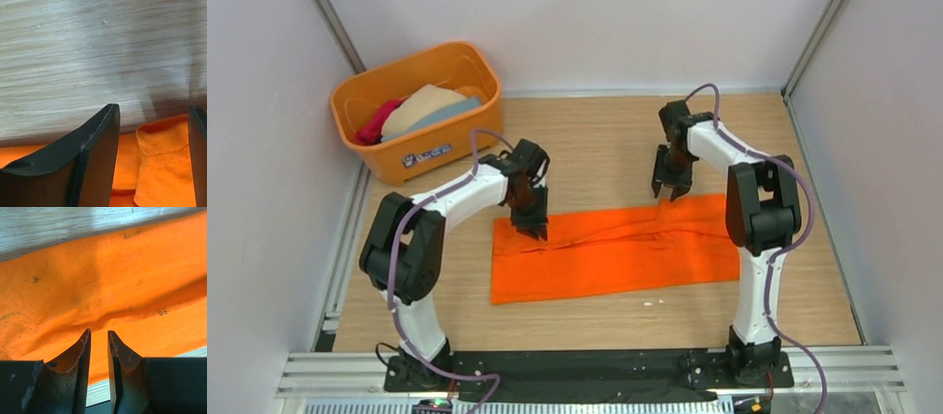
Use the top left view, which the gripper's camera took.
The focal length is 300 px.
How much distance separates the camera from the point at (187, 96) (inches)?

6.0 in

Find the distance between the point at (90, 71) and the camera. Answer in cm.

15.5 cm

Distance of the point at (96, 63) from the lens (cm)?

15.0 cm

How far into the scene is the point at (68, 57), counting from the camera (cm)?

15.2 cm

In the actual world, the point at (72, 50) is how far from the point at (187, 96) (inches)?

2.5 in

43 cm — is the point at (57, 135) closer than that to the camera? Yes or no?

yes

